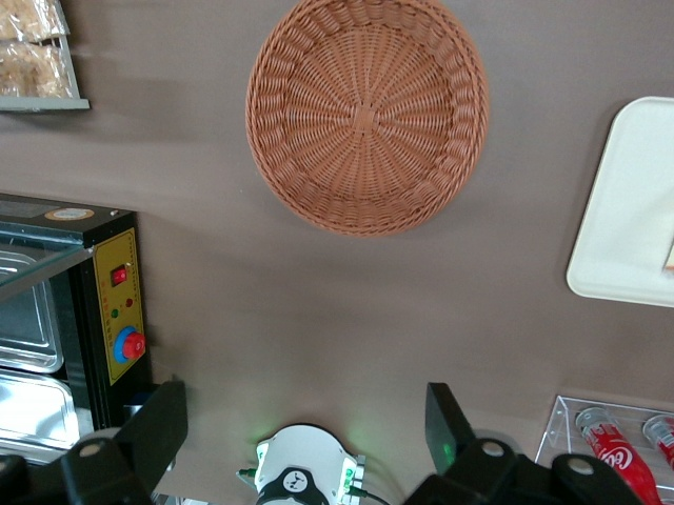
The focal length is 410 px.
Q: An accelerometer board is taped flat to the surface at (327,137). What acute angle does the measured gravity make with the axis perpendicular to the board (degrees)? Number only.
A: 3
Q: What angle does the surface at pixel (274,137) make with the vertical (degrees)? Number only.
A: 40
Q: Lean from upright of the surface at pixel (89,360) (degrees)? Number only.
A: 69
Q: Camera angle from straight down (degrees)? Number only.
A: 22
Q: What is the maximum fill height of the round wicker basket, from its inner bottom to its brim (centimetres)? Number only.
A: 4.6
